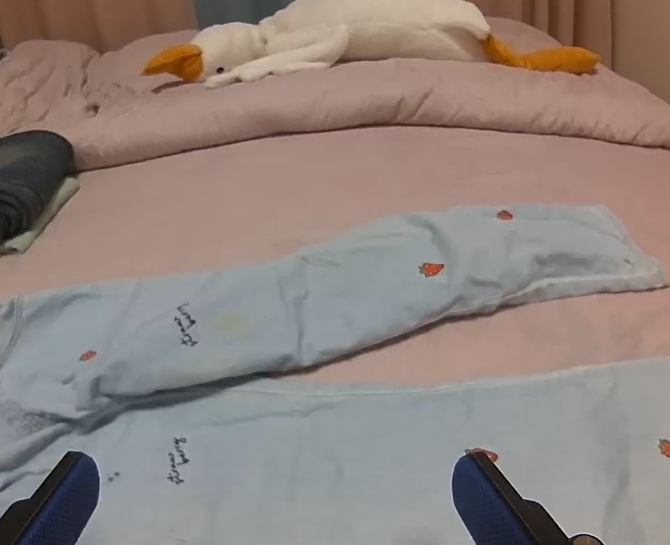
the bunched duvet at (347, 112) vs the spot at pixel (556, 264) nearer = spot at pixel (556, 264)
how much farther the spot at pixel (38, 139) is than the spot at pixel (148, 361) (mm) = 281
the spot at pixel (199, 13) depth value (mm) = 1205
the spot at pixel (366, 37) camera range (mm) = 720
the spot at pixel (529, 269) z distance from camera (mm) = 319
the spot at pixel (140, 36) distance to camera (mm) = 1220
